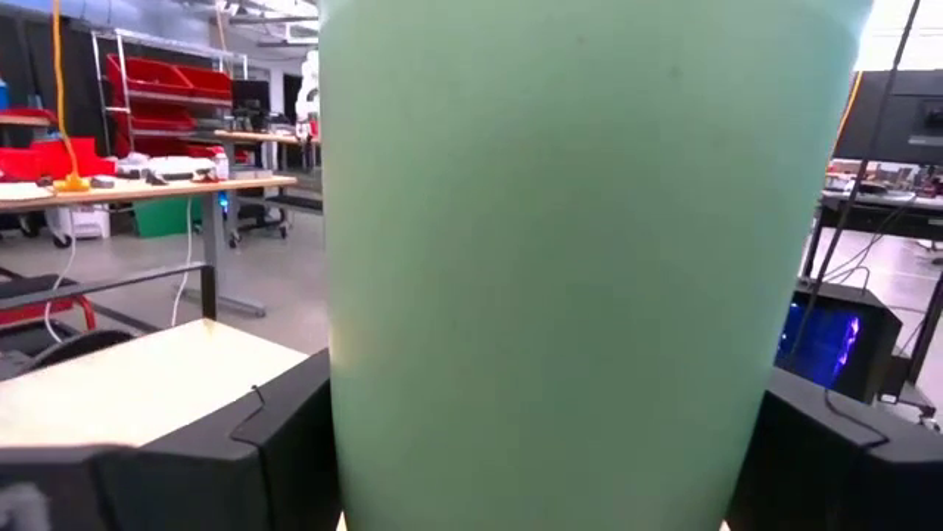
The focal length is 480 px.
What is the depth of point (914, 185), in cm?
201.8
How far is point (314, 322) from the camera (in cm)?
261.2
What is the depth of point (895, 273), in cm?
252.8
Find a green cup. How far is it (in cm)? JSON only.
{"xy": [553, 236], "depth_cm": 4.9}
